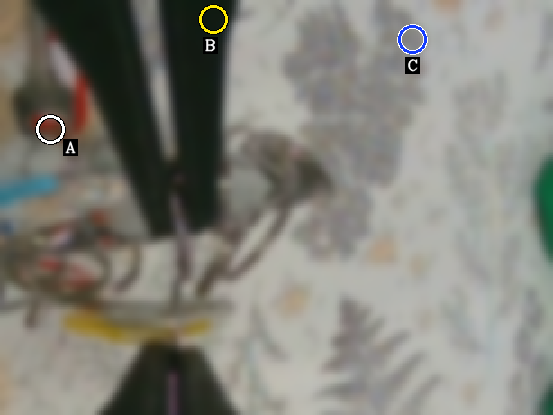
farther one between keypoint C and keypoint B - keypoint C
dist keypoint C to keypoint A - 194 mm
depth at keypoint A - 279 mm
